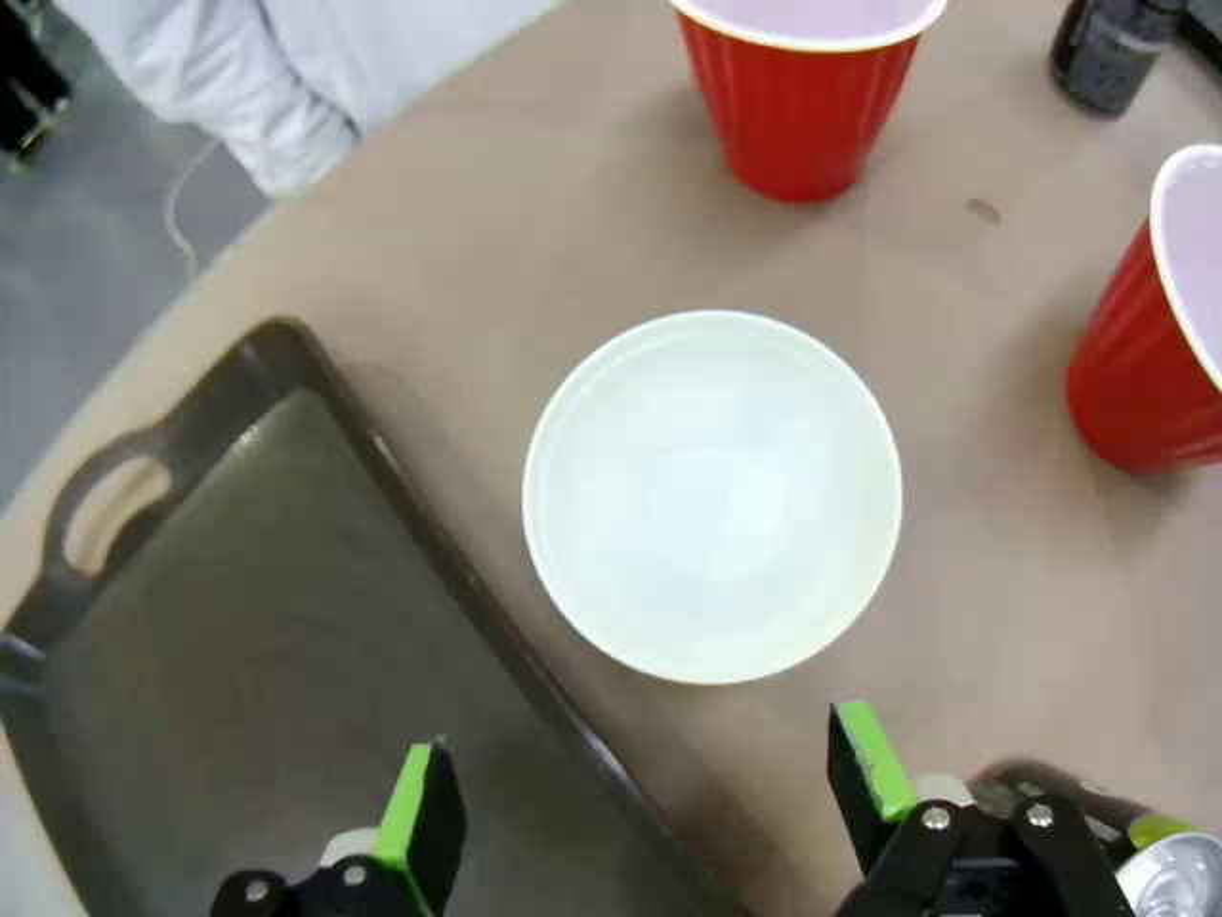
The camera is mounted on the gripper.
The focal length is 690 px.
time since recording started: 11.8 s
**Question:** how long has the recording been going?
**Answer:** 11.8 seconds

**Question:** What's the camera depth reading for the white bowl at pixel x=711, y=497 in inches? A rough figure will do. Just the number.
**Answer:** 8

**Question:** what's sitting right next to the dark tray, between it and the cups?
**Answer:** a white bowl

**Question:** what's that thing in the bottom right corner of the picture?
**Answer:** it looks like a metal can lying on its side.

**Question:** gripper aperture needed for the white bowl at pixel x=711, y=497 in inches? A rough figure will do. Just the number.
**Answer:** 4

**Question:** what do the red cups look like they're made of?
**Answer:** plastic

